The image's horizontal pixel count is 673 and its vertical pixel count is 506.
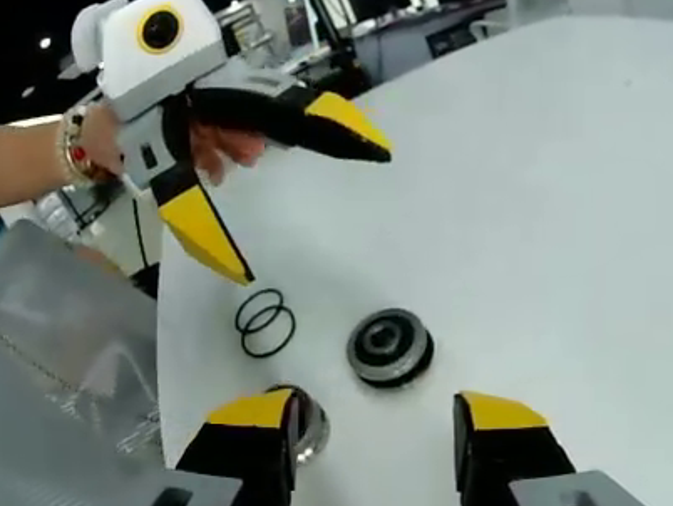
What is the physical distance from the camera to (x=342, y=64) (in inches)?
29.97

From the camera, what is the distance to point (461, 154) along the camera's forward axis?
316 mm

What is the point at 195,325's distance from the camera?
0.29 m

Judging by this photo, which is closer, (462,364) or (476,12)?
(462,364)

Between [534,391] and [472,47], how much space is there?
2.647 ft

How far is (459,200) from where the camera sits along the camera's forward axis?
26.2 centimetres

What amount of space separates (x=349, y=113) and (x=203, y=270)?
10.15 inches

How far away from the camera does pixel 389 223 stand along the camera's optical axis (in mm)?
280

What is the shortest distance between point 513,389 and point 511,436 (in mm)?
82

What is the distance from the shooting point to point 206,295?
316mm

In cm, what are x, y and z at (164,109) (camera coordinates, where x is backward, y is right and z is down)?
(-17.6, -10.2, -7.9)

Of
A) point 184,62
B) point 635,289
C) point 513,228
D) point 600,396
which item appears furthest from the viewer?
point 513,228

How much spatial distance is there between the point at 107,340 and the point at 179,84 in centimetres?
23.9

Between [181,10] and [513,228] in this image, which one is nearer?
[181,10]

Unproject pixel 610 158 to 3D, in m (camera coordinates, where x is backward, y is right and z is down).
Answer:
(-0.215, 0.219, -0.073)

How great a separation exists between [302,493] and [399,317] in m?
0.10

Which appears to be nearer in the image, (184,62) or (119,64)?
(119,64)

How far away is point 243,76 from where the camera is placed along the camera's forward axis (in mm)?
186

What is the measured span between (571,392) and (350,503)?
0.11m

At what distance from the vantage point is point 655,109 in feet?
0.75

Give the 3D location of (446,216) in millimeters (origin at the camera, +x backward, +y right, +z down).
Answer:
(-254, 82, -26)

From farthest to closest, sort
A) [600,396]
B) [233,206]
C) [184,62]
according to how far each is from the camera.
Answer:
1. [233,206]
2. [184,62]
3. [600,396]

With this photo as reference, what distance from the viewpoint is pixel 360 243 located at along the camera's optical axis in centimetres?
27.4
